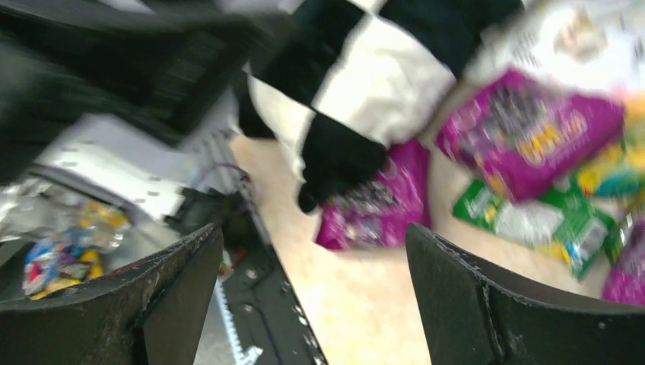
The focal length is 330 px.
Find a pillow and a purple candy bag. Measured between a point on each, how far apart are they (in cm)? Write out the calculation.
Pillow: pixel (343, 96), depth ≈ 40.5 cm
Purple candy bag: pixel (368, 216), depth ≈ 43.3 cm
Gap in the image plane ≈ 15.3 cm
Depth gap = 43.3 - 40.5 = 2.8 cm
Straight-line distance = sqrt(gap in the image plane^2 + depth gap^2) = sqrt(15.3^2 + 2.8^2) = 15.6 cm
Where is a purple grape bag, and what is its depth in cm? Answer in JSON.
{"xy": [624, 290], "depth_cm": 27.5}
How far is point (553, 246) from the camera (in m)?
0.341
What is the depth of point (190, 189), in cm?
48.2
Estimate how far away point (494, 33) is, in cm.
47.4
